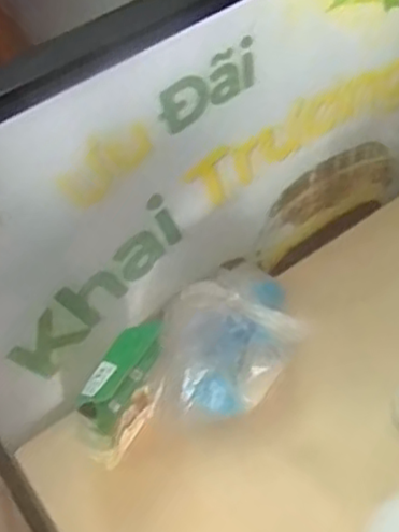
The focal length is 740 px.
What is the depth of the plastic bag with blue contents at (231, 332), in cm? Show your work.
Opposite edges: (235, 266), (235, 416)
True span ≈ 13.3 cm
Span in the image = 416 − 266 = 150 px
Distance = focal length × true span ÷ span in the image = 740 × 13.3 ÷ 150 = 65.6 cm
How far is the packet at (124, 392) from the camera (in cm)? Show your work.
Opposite edges: (162, 320), (82, 436)
True span ≈ 11.6 cm
Span in the image = √((162 − 82)² + (436 − 320)²) = 141 px
Distance = focal length × true span ÷ span in the image = 740 × 11.6 ÷ 141 = 60.9 cm
